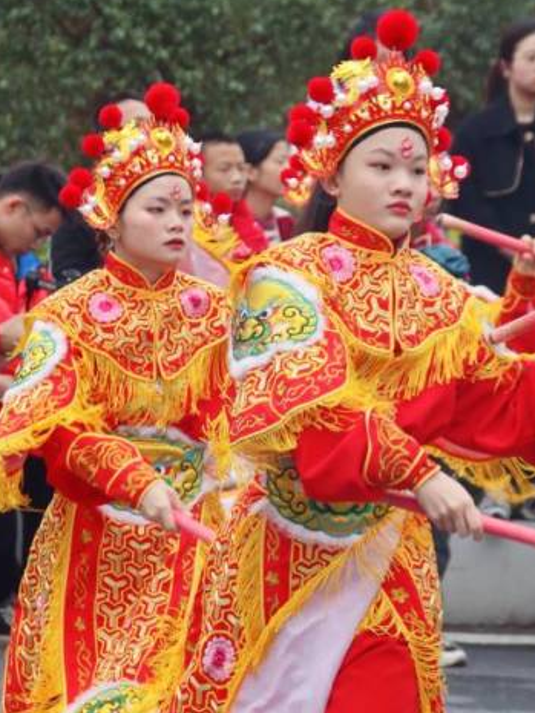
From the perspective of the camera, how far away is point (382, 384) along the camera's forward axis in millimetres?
9030

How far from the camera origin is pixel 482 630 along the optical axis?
18.7m

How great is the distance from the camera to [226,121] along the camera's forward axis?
86.0 ft

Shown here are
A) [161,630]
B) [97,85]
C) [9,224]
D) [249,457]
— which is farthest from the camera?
[97,85]

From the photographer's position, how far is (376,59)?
9.60 meters

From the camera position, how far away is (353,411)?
8.56 m

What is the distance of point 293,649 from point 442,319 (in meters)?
0.73

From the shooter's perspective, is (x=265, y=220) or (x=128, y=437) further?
(x=265, y=220)

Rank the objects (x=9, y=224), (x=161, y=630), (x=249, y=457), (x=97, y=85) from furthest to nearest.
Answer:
(x=97, y=85)
(x=9, y=224)
(x=161, y=630)
(x=249, y=457)

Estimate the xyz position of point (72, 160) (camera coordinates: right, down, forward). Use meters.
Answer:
(-1.00, -1.00, 25.12)

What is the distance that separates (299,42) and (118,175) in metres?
16.1

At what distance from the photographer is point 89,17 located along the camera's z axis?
83.1 ft

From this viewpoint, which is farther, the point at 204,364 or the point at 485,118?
the point at 485,118

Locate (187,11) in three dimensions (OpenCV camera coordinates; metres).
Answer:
(-0.42, -1.83, 25.99)

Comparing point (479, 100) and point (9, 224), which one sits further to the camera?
point (479, 100)

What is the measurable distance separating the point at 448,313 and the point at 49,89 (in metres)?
16.1

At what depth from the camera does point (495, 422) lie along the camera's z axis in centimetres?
917

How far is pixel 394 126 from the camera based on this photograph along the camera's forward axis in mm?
9210

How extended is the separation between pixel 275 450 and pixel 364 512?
0.98 feet

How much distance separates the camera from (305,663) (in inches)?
346

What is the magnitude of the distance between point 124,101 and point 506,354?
5.71 metres

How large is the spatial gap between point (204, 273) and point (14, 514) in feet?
11.3

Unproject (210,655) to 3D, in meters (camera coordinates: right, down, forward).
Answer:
(-0.10, 0.55, 8.99)
